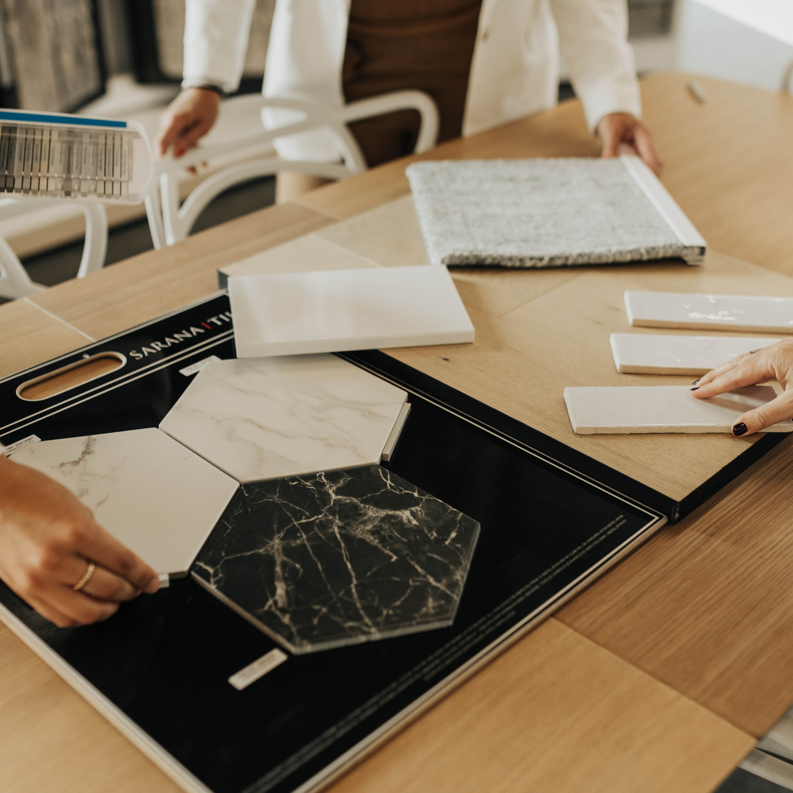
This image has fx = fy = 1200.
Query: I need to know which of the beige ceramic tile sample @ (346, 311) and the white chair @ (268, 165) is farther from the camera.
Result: The white chair.
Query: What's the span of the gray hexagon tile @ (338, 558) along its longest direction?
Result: About 0.22 meters.
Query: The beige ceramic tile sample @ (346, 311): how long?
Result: About 0.23 meters.
